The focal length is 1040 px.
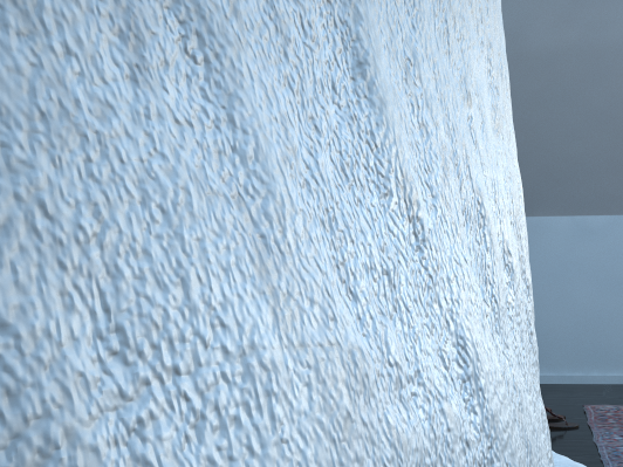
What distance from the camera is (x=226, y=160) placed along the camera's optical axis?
0.21 m

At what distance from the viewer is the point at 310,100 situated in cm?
26

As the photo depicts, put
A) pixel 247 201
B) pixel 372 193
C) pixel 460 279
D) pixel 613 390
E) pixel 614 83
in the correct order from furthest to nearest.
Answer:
pixel 613 390, pixel 614 83, pixel 460 279, pixel 372 193, pixel 247 201

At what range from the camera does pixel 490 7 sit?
51cm

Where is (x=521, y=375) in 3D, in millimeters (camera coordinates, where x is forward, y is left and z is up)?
(429, -87, -59)

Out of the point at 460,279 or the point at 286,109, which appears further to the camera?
the point at 460,279

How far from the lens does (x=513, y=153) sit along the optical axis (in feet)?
2.02

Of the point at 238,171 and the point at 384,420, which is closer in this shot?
the point at 238,171

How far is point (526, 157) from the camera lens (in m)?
5.60

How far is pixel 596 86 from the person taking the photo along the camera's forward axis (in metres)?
5.24

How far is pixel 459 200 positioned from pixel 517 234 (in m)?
0.14

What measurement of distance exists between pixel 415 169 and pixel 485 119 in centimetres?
15

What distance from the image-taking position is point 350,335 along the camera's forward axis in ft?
0.77

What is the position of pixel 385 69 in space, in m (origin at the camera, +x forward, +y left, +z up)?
(0.32, -0.02, 0.05)

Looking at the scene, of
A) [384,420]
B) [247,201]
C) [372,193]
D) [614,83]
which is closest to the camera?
[247,201]

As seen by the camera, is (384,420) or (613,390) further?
(613,390)

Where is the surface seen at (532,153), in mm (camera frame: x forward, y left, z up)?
(5578, -1202, 433)

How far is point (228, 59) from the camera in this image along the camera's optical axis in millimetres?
224

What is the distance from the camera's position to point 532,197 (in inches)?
227

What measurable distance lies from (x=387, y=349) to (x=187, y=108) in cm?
9

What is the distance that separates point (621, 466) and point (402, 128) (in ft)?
12.4

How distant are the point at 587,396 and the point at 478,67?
5208 millimetres
